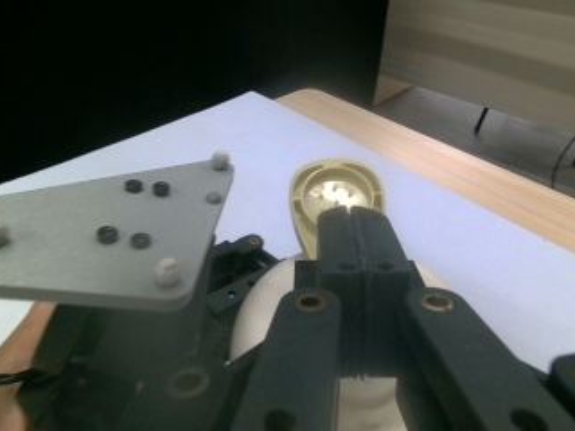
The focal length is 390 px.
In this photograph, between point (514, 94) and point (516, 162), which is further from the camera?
point (516, 162)

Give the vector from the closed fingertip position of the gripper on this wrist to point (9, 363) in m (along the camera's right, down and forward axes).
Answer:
(-0.108, 0.043, 0.023)

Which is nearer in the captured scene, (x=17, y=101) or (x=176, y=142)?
(x=176, y=142)

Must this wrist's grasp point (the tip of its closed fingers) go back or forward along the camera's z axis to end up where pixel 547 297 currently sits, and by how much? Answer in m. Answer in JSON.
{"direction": "forward", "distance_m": 0.142}

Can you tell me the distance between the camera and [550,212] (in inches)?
13.72

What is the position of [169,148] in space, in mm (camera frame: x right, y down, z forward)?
(-127, -73, 435)

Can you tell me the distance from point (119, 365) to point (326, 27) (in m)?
1.14

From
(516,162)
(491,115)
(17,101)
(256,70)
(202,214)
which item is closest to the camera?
(202,214)

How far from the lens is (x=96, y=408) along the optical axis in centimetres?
10.9

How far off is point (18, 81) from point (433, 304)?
0.77m

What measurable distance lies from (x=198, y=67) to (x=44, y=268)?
857 millimetres

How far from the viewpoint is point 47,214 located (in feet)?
0.30

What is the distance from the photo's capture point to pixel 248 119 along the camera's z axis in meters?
0.47

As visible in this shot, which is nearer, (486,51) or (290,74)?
(290,74)

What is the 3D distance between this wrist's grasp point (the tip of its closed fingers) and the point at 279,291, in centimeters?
3.6

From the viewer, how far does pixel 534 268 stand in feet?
0.89

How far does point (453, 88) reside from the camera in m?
1.42

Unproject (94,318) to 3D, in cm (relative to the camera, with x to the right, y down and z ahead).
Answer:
(-4.7, 2.5, 9.8)

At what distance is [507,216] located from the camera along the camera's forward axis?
0.35 m

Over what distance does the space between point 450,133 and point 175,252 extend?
1.82 meters

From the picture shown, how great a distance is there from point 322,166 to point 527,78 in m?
1.38

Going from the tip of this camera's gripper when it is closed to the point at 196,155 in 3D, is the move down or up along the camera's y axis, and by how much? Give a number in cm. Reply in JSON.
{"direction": "up", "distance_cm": 7.0}

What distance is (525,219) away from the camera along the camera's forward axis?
345 mm

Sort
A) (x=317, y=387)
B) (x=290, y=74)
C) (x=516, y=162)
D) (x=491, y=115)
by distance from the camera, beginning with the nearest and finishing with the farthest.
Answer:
(x=317, y=387) → (x=290, y=74) → (x=516, y=162) → (x=491, y=115)

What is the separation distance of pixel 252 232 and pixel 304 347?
0.872 ft

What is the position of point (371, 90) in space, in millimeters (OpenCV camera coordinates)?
(301, -447, 1377)

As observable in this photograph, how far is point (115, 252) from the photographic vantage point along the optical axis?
86 millimetres
